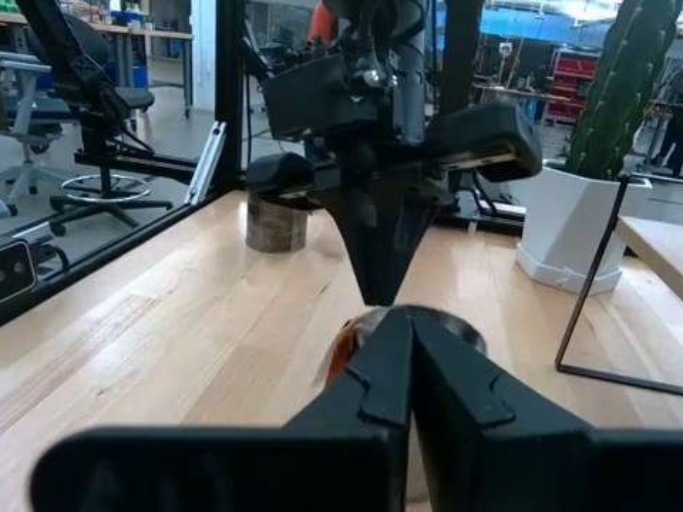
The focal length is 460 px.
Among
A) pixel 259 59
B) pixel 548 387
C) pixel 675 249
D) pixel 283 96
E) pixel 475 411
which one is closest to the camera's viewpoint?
pixel 475 411

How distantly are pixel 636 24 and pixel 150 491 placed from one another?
60.1cm

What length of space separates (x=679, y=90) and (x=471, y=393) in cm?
466.1

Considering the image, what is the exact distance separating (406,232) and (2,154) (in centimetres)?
353.7

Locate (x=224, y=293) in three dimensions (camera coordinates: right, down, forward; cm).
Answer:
(-11.7, 3.8, 47.2)

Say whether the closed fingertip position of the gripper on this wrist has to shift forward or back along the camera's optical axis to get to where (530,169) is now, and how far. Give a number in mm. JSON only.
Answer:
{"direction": "forward", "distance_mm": 146}

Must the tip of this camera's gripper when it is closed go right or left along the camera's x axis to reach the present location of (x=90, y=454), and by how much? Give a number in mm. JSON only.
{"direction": "left", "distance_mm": 36}

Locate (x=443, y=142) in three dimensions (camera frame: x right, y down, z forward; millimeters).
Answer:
(54, -60, 240)

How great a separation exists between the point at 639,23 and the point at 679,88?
13.485 ft

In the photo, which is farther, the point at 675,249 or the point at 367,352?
the point at 675,249

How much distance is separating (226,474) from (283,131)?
228 millimetres

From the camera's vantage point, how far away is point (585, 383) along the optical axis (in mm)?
387

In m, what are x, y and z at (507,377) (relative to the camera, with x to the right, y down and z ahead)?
(0.026, 0.019, 0.071)

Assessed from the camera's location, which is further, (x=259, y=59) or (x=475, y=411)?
(x=259, y=59)

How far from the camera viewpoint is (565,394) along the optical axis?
37.1 cm

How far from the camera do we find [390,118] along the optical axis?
25.1 centimetres

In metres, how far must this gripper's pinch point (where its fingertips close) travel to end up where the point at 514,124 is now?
0.15

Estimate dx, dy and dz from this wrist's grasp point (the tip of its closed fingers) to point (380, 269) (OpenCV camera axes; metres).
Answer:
(0.006, -0.010, 0.167)

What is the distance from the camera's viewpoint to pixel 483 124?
0.22 meters

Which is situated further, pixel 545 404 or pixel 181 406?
pixel 181 406

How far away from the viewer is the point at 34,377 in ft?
1.11

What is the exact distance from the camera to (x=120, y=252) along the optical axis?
543 mm

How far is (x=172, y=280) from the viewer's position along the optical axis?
1.589ft

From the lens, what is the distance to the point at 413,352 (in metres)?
0.09

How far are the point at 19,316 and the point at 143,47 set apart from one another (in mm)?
4105

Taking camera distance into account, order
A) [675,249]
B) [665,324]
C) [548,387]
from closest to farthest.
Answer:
[675,249] → [548,387] → [665,324]

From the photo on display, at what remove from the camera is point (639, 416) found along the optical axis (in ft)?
1.16
